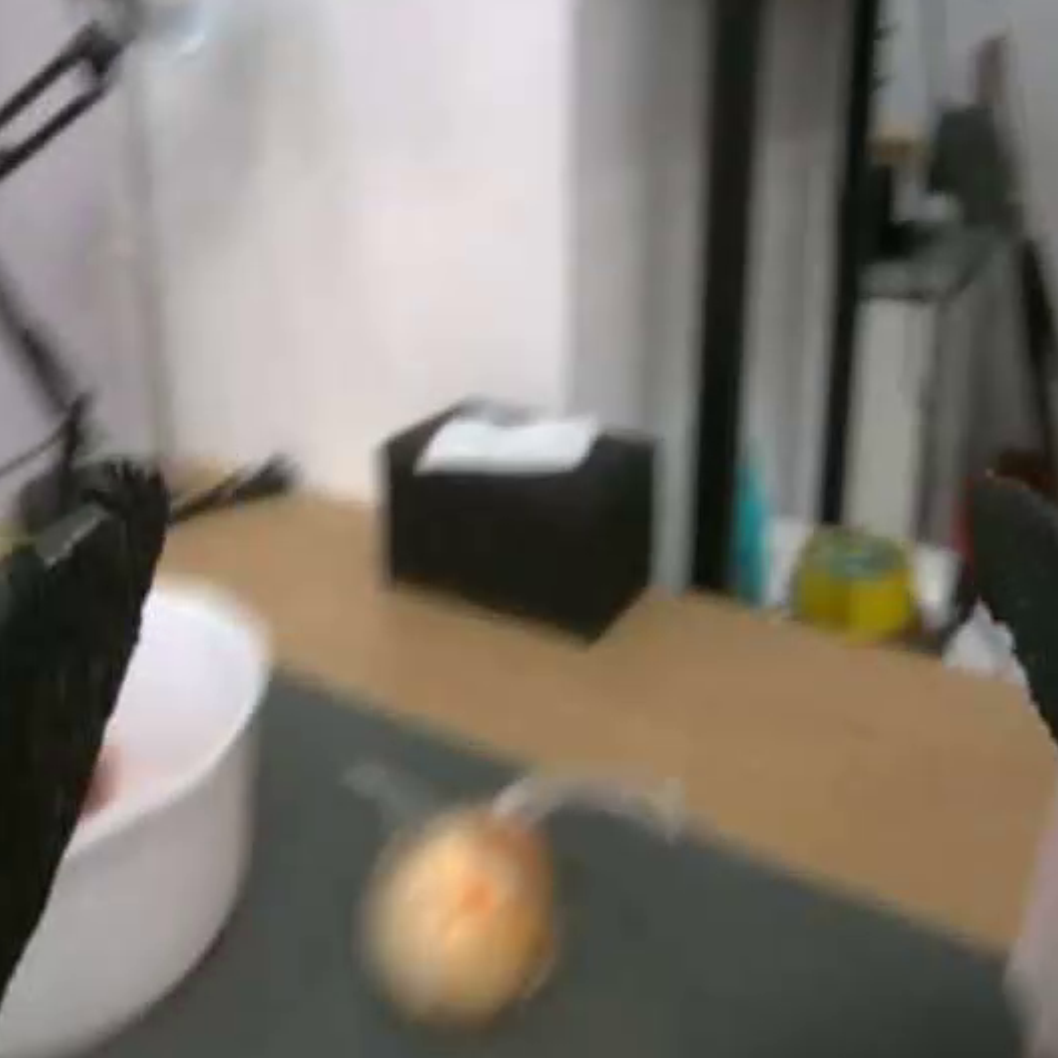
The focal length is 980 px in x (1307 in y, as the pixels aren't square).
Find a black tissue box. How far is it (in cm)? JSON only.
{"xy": [542, 548], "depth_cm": 75.7}
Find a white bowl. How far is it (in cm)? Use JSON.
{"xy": [155, 858], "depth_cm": 42.7}
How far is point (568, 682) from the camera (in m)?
0.70
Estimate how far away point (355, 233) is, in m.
0.95
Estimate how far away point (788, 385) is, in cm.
135.2
